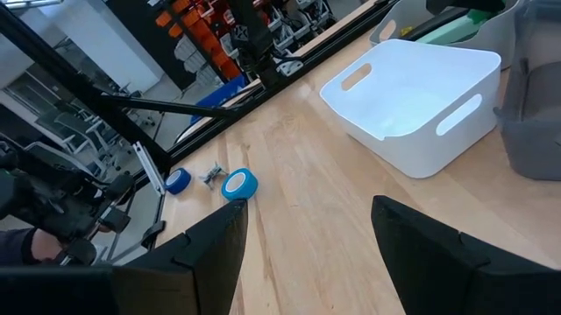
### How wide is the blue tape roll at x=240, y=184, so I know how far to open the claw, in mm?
roughly 59 millimeters

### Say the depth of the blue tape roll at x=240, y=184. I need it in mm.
roughly 477 millimeters

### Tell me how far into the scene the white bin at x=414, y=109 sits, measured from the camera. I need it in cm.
roughly 40.6 centimeters

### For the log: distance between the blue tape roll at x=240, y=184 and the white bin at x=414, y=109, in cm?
roughly 29.1 centimeters

